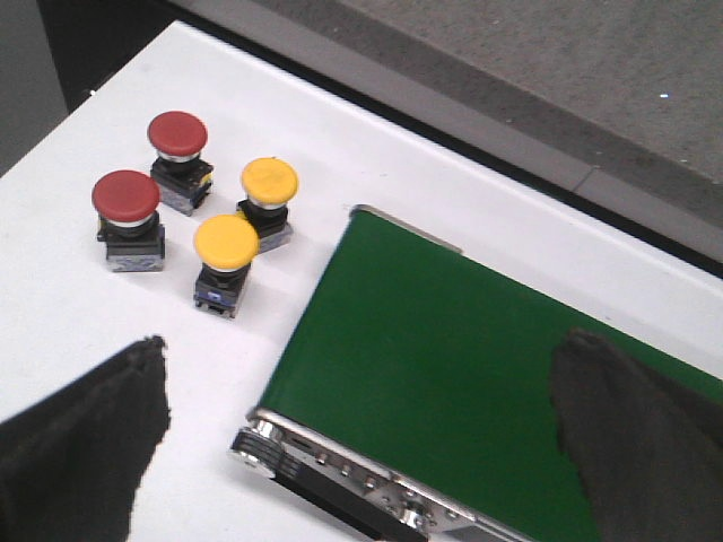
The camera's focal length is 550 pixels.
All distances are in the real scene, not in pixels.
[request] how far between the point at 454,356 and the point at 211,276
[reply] 159 mm
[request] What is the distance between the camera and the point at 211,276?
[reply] 350 mm
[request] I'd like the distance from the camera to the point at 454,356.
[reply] 337 mm
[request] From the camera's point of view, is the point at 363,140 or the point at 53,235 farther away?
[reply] the point at 363,140
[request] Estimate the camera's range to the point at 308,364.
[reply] 312 mm
